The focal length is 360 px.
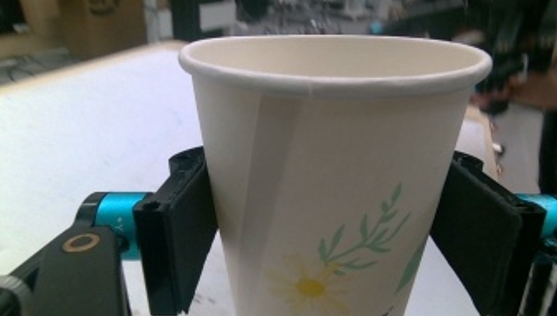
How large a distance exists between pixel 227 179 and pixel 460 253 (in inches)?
2.30

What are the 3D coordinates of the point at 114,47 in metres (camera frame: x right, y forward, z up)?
(-1.079, 2.419, 0.731)

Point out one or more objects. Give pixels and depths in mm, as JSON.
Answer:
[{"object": "white paper cup", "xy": [328, 194], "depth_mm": 69}]

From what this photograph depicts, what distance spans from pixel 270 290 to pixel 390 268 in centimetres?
2.8

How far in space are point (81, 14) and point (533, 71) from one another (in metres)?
2.543

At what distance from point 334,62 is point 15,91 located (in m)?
0.433

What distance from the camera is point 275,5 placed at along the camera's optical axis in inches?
160.26

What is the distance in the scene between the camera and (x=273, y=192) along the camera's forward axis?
72 millimetres

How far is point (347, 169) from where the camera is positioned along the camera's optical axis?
6.6 cm

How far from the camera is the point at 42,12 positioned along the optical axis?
2.396 meters

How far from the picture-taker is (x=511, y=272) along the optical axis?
7.2 cm

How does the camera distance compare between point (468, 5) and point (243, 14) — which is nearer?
point (468, 5)

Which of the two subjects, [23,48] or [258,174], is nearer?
[258,174]

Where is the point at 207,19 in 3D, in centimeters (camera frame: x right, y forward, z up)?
(-46.2, 238.7, 90.8)

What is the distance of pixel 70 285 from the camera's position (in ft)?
0.186

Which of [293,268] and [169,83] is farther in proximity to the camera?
[169,83]

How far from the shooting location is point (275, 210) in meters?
0.074

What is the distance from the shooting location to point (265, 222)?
0.251 ft
